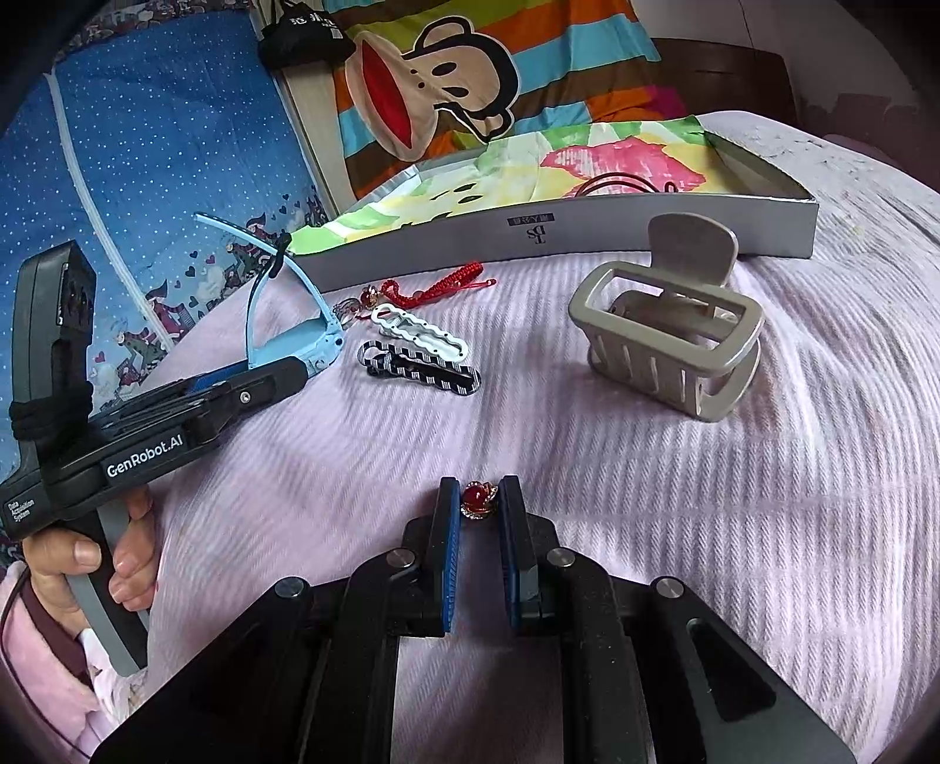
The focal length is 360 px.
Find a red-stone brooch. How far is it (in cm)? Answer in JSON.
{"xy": [480, 500], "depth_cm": 10.7}
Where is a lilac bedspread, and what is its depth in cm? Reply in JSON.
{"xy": [764, 529], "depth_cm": 6.4}
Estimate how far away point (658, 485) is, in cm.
8.8
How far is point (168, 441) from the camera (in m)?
0.09
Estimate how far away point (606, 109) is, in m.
0.89
